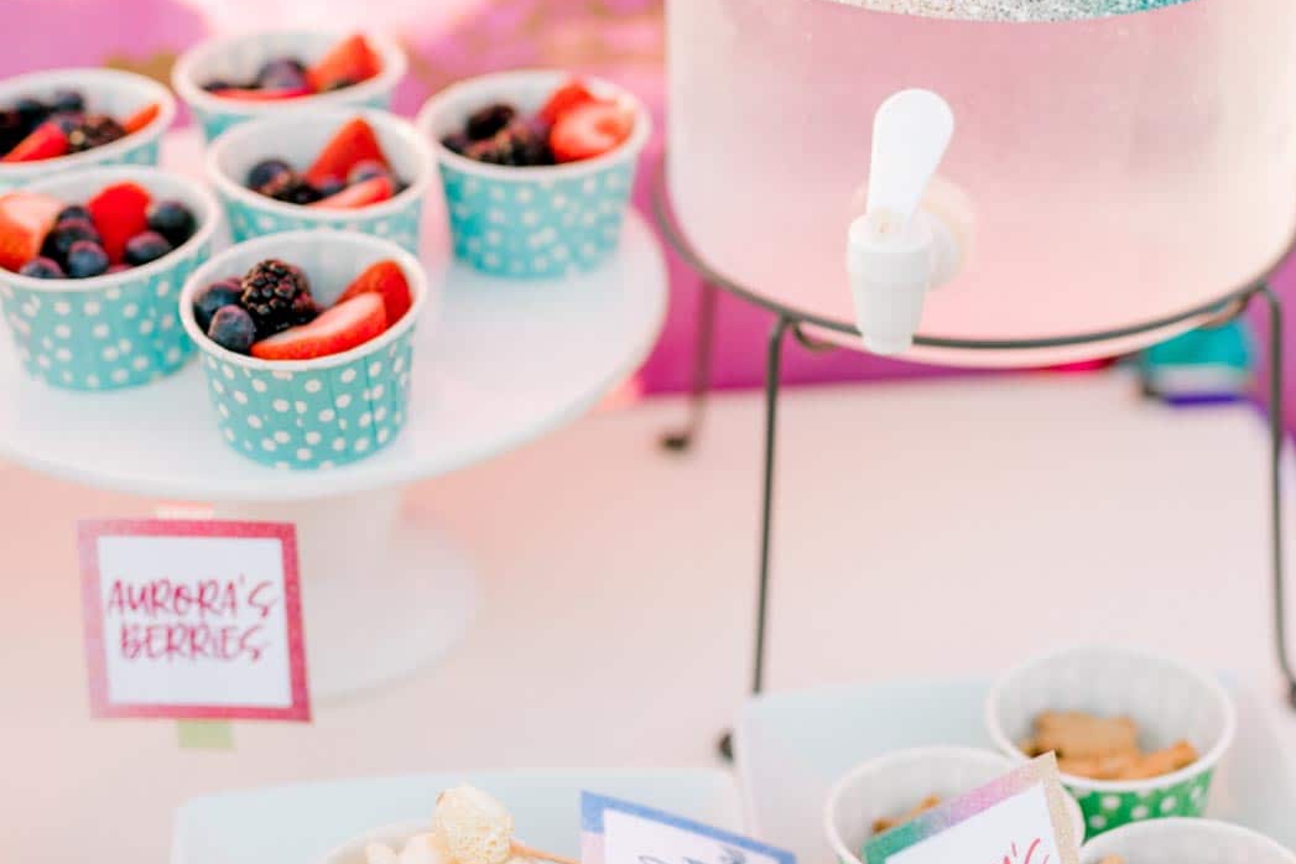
[request] narrower than 0.3 m, the black metal stand @ (961, 345)? (Y/N)
[reply] Y
[request] What's the span of the strawberry slice @ (328, 332) along its longest direction in m? Round it.
[reply] ~0.04 m
